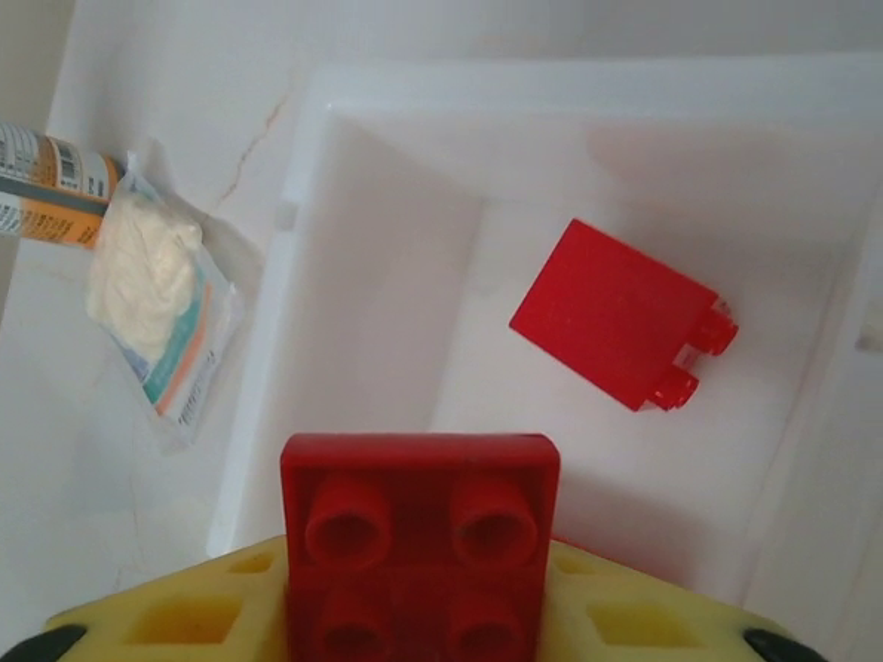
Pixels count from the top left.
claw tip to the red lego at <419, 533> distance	1 in.
